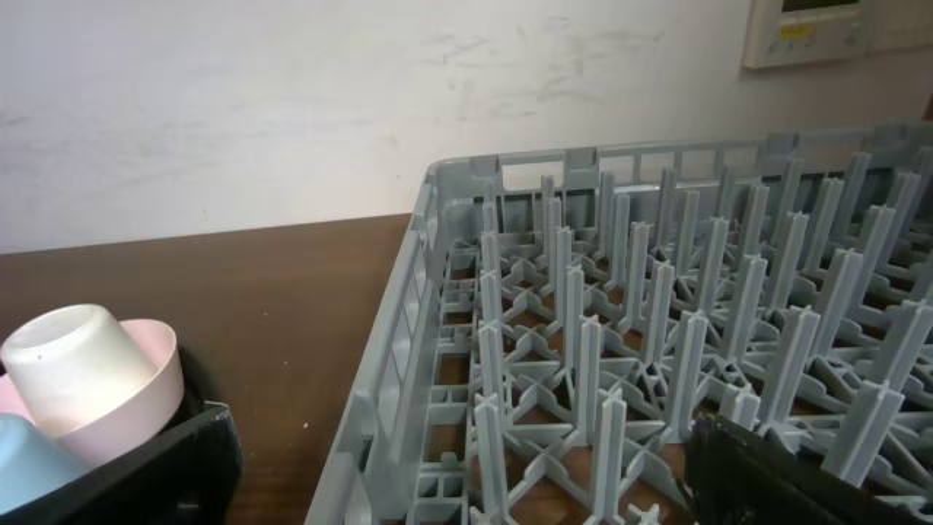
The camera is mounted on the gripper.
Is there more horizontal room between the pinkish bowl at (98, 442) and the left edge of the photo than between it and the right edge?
No
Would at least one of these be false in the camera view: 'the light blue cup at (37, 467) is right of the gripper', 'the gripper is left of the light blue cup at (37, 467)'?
Yes
